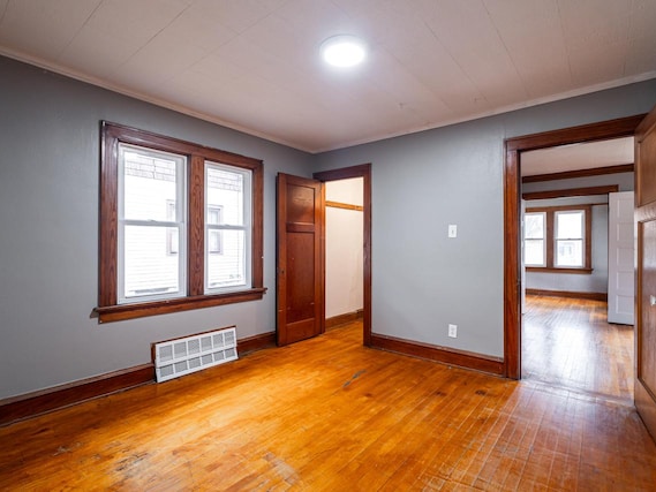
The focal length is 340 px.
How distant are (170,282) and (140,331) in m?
0.50

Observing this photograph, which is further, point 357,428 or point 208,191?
point 208,191

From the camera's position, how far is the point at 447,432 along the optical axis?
2209 millimetres

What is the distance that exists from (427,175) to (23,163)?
11.4 feet

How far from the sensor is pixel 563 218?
8189 mm

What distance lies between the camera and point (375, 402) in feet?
8.68

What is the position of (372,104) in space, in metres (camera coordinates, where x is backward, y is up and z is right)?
(-3.10, 1.31, 0.42)

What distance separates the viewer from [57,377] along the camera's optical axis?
2.53m

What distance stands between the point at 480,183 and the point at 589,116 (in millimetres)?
969

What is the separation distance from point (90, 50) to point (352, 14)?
1.78m

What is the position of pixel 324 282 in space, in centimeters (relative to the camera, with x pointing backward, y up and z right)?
(-473, -52, -5)

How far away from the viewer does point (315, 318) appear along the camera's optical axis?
15.1 ft

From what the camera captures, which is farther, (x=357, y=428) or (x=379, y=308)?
(x=379, y=308)

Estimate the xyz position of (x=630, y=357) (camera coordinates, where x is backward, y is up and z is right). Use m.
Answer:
(-3.64, -1.22, 3.30)

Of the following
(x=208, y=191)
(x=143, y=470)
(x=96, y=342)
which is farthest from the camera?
(x=208, y=191)

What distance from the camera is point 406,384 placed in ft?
9.81

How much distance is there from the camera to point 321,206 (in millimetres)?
4646

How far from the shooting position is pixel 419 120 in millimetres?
3495

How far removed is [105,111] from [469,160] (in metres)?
3.32

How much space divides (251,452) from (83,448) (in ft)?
3.36

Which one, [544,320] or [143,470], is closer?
[143,470]

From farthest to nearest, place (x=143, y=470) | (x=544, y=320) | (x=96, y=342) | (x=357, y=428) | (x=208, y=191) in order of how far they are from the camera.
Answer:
(x=544, y=320)
(x=208, y=191)
(x=96, y=342)
(x=357, y=428)
(x=143, y=470)

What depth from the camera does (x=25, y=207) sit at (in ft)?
7.87
